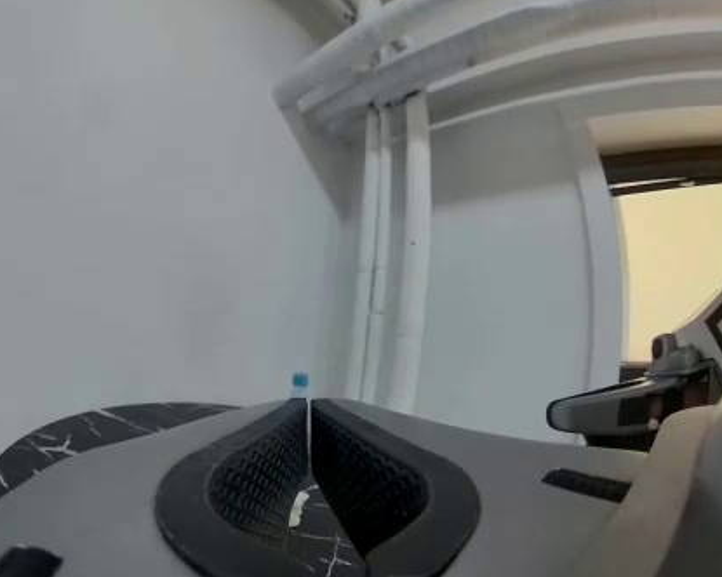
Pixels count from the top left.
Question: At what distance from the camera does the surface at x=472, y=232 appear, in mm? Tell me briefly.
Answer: From the viewpoint of this photo, the surface at x=472, y=232 is 970 millimeters away.

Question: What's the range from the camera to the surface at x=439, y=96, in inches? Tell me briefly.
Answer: The camera is separated from the surface at x=439, y=96 by 38.9 inches.

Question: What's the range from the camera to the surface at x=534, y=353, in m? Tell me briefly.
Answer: From the lens, the surface at x=534, y=353 is about 0.815 meters away.

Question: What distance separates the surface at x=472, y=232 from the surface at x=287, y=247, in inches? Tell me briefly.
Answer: Straight-line distance, the surface at x=472, y=232 to the surface at x=287, y=247: 28.2 inches.

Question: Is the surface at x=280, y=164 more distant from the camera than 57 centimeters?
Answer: yes

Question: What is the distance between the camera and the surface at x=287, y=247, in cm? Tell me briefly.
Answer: The surface at x=287, y=247 has a depth from the camera of 102.9 centimeters.

